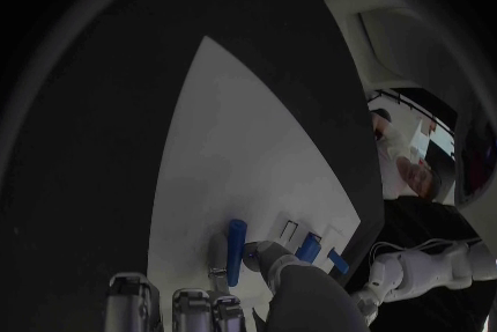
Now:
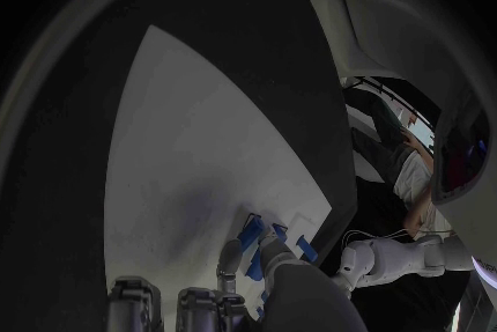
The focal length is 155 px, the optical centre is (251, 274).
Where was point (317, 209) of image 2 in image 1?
[347, 221]
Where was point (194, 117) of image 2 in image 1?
[239, 124]
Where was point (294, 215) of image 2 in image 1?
[326, 226]
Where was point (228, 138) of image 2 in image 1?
[268, 146]
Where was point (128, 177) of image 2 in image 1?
[176, 175]
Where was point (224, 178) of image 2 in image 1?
[264, 185]
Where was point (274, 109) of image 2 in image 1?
[308, 120]
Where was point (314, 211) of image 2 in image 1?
[345, 222]
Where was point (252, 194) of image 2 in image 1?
[289, 203]
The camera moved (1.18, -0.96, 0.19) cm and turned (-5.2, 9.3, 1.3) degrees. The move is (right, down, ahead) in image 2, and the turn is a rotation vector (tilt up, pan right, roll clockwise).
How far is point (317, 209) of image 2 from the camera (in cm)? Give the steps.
Same point in image 1: (347, 221)
Lens distortion: too large to triangulate
Estimated depth ≈ 27.9 cm
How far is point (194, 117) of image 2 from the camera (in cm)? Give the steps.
Same point in image 1: (239, 124)
Lens distortion: too large to triangulate
Estimated depth ≈ 7.3 cm
